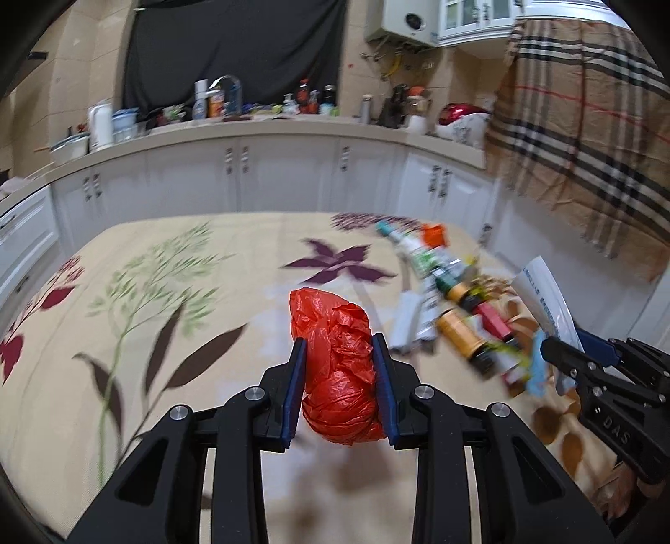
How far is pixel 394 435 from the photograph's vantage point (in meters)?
0.062

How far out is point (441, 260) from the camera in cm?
31.1

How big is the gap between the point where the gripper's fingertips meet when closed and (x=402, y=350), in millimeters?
100

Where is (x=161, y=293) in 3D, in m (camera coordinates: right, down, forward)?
(-0.201, 0.014, 0.240)

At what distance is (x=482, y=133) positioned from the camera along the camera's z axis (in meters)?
0.868

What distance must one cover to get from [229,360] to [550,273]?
10.21 inches

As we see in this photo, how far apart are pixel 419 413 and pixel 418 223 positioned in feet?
1.477

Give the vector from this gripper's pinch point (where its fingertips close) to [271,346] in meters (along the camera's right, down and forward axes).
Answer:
(-0.056, 0.021, 0.076)

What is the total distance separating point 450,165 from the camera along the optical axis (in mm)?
849

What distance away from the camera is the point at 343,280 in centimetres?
29.4

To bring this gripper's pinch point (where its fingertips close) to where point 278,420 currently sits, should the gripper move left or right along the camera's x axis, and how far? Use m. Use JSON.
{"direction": "left", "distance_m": 0.018}

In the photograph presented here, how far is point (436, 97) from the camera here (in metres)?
1.210

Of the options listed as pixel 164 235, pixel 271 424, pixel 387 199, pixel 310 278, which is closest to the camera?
pixel 271 424

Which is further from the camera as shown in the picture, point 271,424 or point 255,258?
point 255,258

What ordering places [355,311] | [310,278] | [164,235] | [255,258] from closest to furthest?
1. [355,311]
2. [310,278]
3. [255,258]
4. [164,235]

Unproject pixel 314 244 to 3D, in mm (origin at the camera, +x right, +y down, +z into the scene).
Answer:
(-34, -51, 363)

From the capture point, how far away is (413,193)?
1124 mm

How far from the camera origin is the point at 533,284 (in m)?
0.151

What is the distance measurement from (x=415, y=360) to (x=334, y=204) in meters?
1.092

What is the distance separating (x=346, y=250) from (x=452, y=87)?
1.473 m

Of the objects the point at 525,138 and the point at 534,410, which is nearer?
the point at 534,410

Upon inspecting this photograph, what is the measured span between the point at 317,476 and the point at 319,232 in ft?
1.102

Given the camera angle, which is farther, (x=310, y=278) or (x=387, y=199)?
(x=387, y=199)

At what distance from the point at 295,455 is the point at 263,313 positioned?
0.139m

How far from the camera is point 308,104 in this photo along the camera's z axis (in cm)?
136.2

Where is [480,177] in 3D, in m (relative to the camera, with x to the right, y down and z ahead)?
(0.479, -0.347, 0.719)

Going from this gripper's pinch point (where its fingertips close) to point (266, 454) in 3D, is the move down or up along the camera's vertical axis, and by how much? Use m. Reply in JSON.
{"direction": "down", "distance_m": 0.075}
